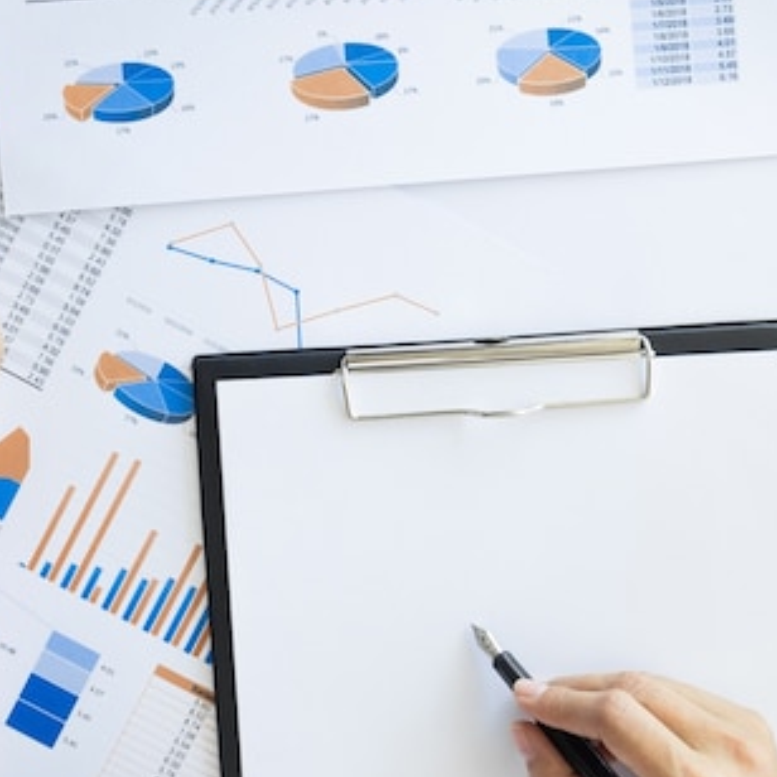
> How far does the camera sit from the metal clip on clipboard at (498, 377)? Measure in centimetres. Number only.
86.2
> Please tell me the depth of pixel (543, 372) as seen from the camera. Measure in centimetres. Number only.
86.3
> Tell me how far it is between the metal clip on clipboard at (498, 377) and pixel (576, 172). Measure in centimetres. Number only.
8.3
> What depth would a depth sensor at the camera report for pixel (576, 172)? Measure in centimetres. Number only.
87.2
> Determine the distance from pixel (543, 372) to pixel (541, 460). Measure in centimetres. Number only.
3.3
